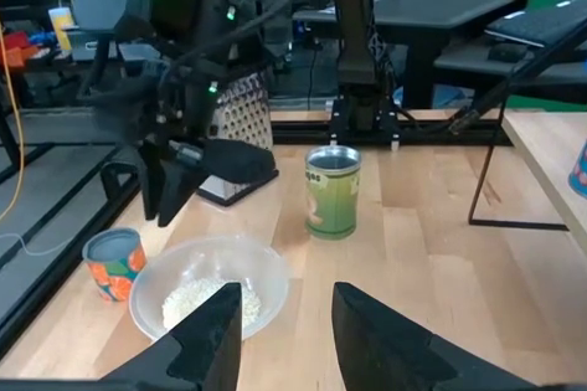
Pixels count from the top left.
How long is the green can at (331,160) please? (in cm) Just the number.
11.7
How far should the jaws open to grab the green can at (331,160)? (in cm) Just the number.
5.9
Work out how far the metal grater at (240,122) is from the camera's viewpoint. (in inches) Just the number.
22.5
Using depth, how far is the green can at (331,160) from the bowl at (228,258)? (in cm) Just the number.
17.5
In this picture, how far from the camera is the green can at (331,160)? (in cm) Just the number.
49.4
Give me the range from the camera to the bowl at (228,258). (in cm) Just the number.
45.8
